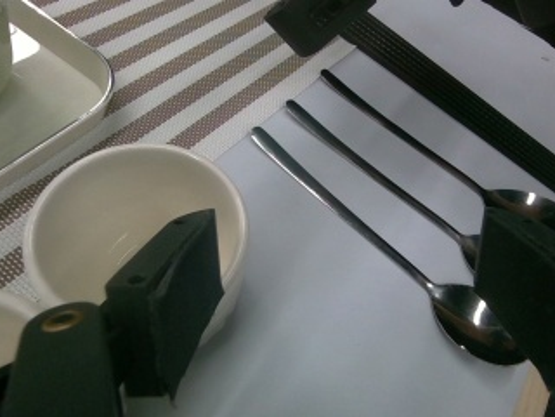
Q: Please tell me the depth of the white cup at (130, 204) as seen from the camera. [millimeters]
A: Roughly 150 millimeters.
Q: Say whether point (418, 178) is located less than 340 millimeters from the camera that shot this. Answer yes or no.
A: Yes.
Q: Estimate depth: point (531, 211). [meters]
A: Roughly 0.214 meters.
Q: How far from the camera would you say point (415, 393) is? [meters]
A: Roughly 0.169 meters.
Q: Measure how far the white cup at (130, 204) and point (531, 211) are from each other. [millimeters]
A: Roughly 219 millimeters.
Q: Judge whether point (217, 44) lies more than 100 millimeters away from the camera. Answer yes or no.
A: Yes.
